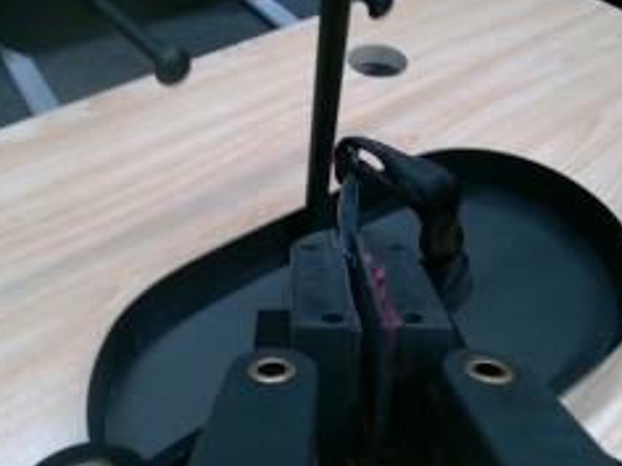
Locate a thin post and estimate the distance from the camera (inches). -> (330, 103), 9.7 inches
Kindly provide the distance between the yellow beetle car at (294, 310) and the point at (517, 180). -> The camera can't see the yellow beetle car from here.
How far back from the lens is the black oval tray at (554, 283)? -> The black oval tray at (554, 283) sits about 12.9 inches away.
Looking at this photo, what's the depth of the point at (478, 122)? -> Approximately 16.7 inches.
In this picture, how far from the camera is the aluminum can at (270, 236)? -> No aluminum can in view, so I can't say.
